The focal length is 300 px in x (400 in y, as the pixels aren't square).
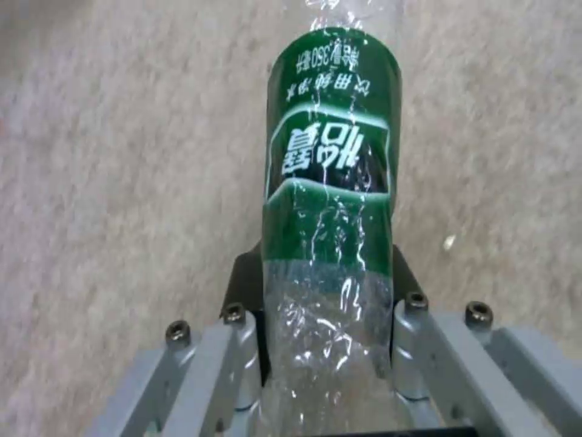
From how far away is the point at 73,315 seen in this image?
5.72 inches

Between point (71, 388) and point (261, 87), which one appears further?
point (261, 87)

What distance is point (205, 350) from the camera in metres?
0.075

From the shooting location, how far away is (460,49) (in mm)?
190

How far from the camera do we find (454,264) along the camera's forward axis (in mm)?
152

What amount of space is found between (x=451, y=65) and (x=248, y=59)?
128mm

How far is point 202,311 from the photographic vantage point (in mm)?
146

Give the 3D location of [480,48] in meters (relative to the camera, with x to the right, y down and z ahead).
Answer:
(0.122, -0.080, 0.190)

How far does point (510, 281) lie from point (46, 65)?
285 mm

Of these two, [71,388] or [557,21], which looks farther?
[557,21]

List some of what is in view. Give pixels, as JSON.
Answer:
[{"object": "green bottle", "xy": [330, 200]}]

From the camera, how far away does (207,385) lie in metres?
0.066

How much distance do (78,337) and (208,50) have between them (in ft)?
0.462

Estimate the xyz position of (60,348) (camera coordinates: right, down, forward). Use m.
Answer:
(-0.110, 0.048, 0.141)

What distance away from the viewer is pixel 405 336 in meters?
0.088

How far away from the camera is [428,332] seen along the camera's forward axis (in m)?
0.081

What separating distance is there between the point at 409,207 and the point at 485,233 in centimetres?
4.0
